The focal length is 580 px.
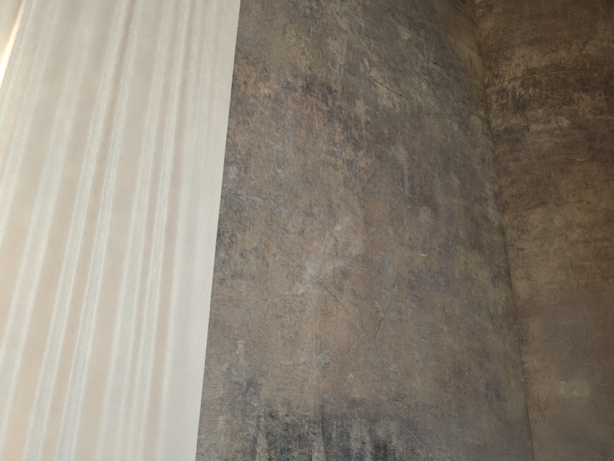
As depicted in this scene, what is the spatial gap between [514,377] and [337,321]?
2.49m

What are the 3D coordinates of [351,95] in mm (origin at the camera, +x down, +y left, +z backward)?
(-1437, -482, -6466)

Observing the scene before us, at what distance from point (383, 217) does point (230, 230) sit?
6.12ft

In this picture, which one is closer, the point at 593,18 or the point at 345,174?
the point at 345,174

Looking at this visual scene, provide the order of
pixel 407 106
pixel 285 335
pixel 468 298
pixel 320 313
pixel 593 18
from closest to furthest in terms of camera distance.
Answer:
pixel 285 335
pixel 320 313
pixel 468 298
pixel 407 106
pixel 593 18

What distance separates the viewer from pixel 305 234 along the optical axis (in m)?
5.18

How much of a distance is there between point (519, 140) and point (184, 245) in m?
5.35

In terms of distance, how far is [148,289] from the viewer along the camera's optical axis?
12.6 ft

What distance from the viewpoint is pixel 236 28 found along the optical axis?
5538 mm

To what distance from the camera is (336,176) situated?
18.9 feet

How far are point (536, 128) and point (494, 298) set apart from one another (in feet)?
8.56

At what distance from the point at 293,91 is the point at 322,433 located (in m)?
3.30

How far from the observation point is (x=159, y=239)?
13.5ft

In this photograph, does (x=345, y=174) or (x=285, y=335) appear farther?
(x=345, y=174)

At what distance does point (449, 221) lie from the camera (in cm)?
662

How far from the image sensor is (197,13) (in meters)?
5.27

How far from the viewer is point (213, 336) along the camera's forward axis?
4185mm

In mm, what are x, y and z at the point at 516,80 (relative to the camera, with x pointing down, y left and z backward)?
(-2051, -2905, -8328)

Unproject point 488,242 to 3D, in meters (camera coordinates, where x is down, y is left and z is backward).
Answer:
(0.15, -2.18, -6.94)

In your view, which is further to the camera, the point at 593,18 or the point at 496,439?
the point at 593,18

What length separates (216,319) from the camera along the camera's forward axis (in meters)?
4.27

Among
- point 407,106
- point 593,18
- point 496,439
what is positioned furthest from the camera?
point 593,18

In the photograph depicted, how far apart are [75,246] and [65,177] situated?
497 millimetres
